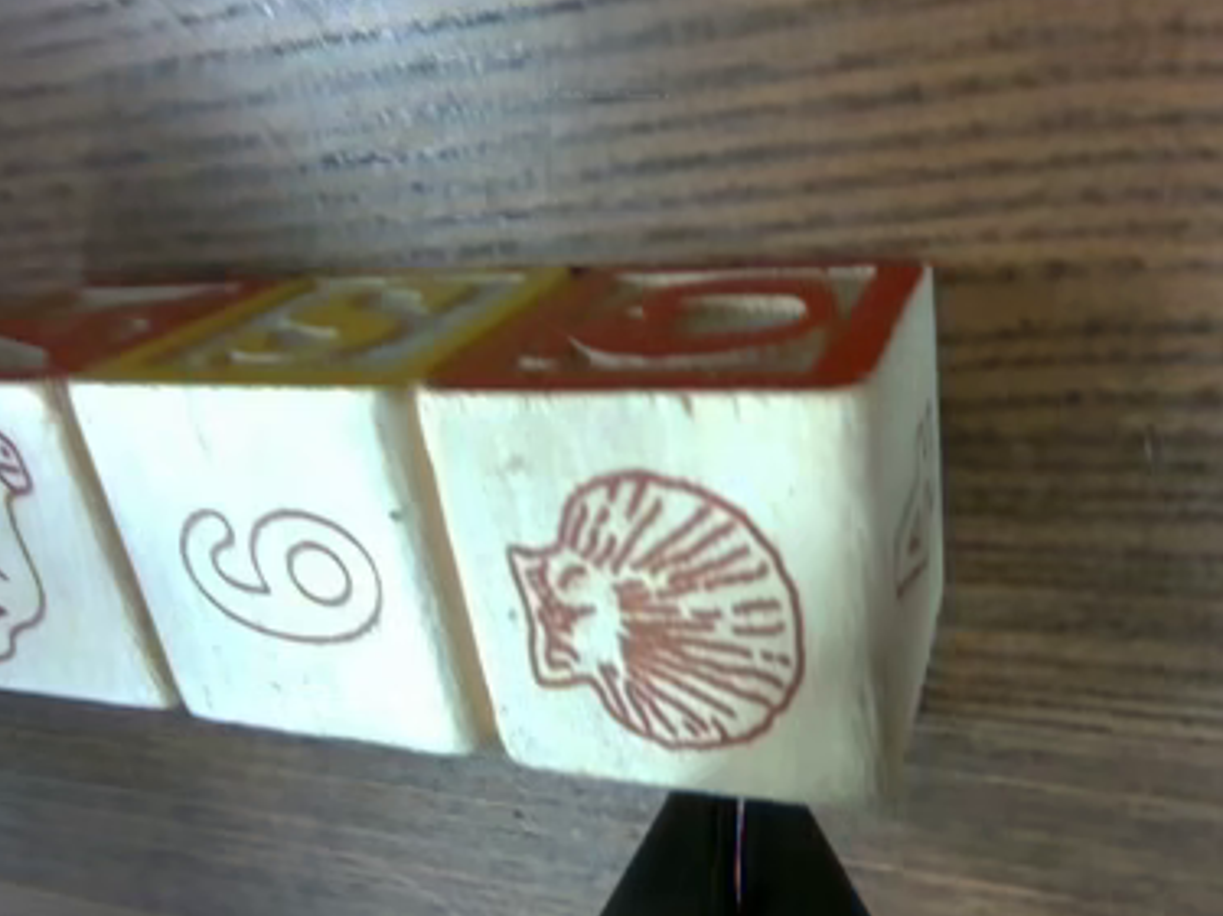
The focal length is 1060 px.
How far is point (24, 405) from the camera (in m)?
0.077
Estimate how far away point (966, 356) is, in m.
0.086
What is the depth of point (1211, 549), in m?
0.086
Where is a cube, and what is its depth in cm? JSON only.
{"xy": [249, 418], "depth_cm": 7.2}
